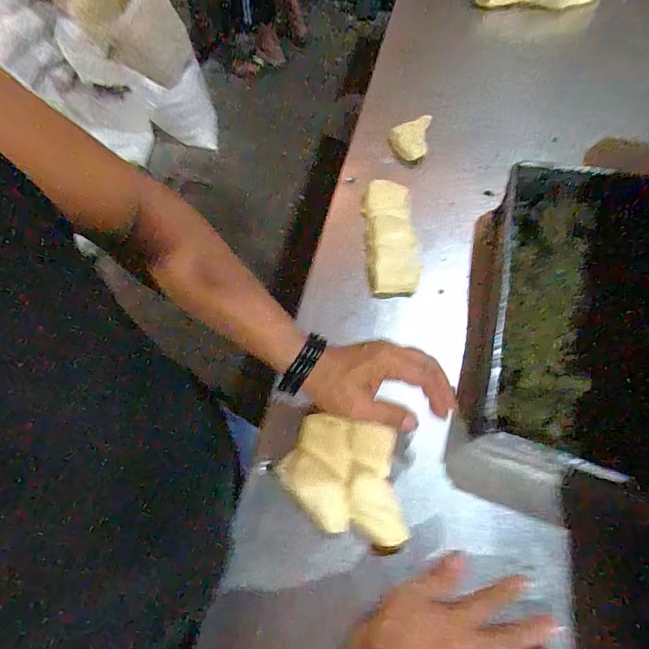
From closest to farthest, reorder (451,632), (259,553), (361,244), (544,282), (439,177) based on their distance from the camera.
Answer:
(451,632), (259,553), (544,282), (361,244), (439,177)

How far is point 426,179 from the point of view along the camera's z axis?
60.2 cm

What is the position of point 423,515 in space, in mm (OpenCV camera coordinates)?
(96, 185, 410)

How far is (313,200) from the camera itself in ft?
1.562

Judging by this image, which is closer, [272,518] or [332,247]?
[272,518]

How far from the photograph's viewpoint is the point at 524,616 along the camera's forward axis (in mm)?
353

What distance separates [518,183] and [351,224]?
216 mm

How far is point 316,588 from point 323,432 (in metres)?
0.136

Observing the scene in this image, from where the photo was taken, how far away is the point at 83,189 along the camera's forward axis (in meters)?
0.298

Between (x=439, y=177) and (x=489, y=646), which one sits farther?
(x=439, y=177)

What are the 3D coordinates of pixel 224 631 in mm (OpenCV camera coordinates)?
(-83, 255, 350)

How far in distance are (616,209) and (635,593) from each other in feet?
1.243

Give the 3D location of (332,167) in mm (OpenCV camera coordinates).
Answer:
(8, -161, 432)

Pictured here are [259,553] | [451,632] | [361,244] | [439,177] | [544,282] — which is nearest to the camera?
[451,632]

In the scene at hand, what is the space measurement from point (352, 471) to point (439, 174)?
0.430 meters

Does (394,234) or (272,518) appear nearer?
(272,518)

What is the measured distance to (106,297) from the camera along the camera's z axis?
1.002 ft

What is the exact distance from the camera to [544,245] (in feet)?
1.642

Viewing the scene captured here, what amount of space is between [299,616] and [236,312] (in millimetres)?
268

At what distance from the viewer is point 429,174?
0.604 meters

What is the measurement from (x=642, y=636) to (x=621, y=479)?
12.4cm

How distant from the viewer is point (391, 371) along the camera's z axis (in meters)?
0.356

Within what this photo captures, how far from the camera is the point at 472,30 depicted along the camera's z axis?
0.782m
